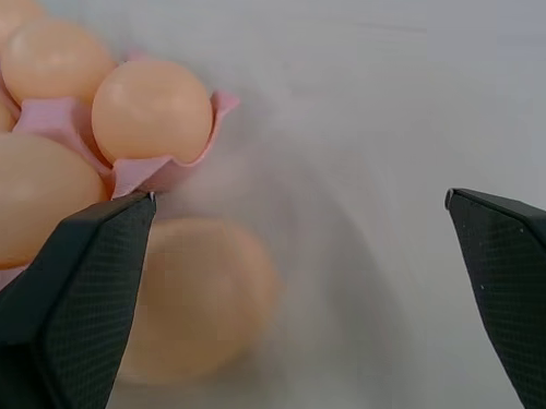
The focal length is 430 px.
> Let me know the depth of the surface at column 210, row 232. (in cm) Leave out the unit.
11.8
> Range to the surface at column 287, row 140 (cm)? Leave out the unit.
16.6
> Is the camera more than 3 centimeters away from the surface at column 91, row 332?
Yes.
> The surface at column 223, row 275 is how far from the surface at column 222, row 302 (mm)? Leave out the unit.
7
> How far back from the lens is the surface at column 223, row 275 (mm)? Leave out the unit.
109
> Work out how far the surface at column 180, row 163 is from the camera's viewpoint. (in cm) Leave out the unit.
14.2
